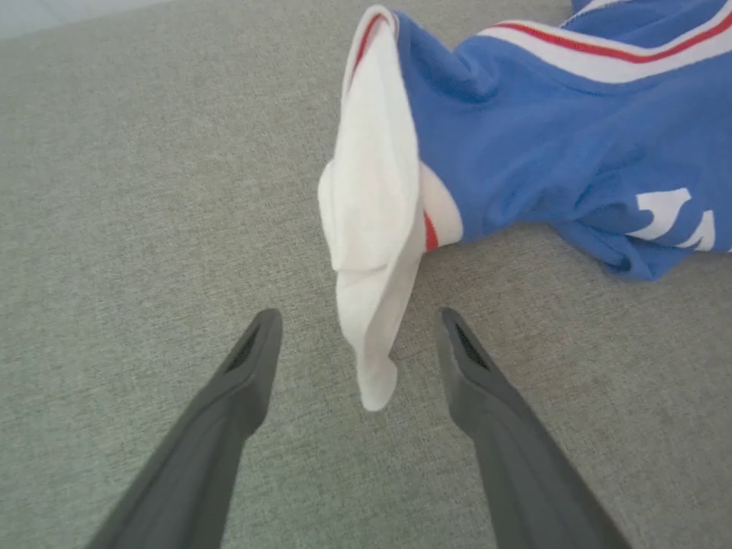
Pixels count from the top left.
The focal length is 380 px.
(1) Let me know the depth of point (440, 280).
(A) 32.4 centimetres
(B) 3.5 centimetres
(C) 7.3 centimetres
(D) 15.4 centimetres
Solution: D
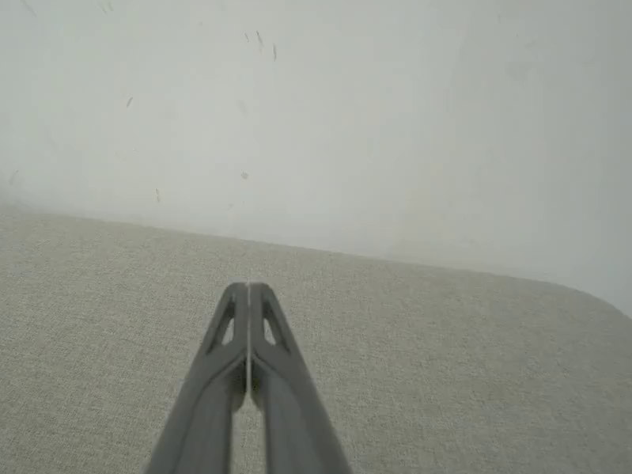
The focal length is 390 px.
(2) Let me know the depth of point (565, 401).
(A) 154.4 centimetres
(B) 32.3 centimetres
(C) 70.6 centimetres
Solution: B
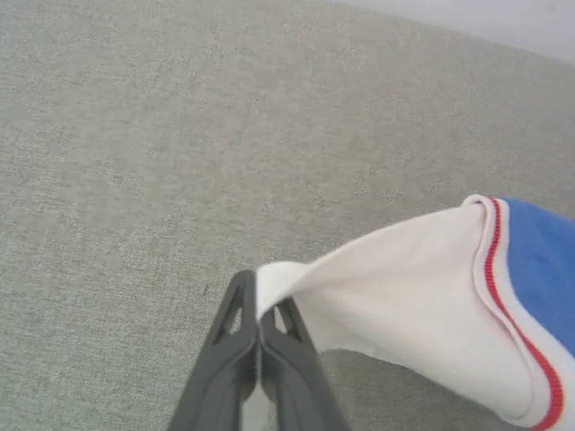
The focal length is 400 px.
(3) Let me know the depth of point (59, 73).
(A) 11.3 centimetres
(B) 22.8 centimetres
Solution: B
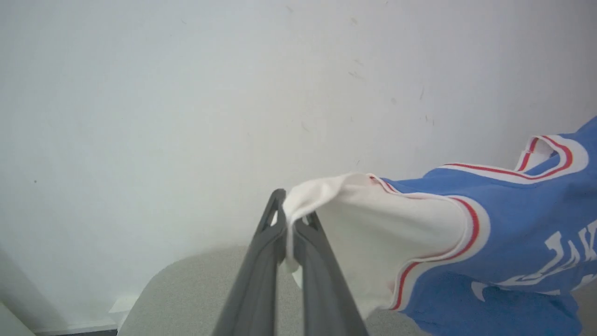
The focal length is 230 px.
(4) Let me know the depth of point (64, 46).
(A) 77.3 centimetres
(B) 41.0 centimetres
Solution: B
